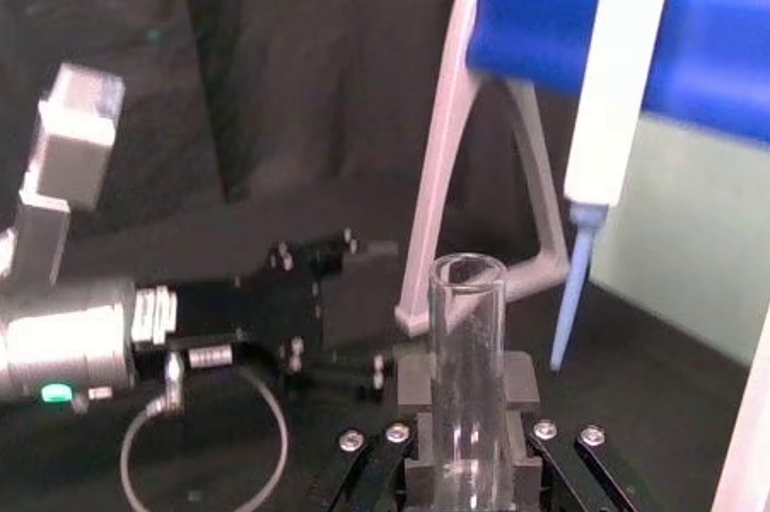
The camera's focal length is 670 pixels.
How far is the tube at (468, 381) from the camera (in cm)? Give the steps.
Actual size ≈ 1.5 cm
Opposite edges: (432, 383), (502, 381)
Apparent size = √((502 − 432)² + (383 − 381)²) = 70 px
Depth = focal length × actual size / apparent size = 670 × 1.5 / 70 = 14.4 cm
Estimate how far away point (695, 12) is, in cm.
31.9
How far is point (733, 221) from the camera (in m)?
0.792
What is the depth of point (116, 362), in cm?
32.4
